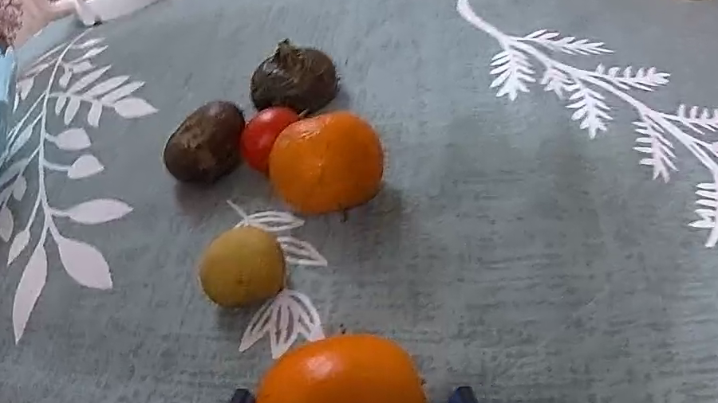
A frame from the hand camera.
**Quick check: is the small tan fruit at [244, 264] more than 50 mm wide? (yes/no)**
no

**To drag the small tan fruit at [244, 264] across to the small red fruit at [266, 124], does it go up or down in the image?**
up

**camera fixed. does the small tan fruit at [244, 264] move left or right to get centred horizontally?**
right

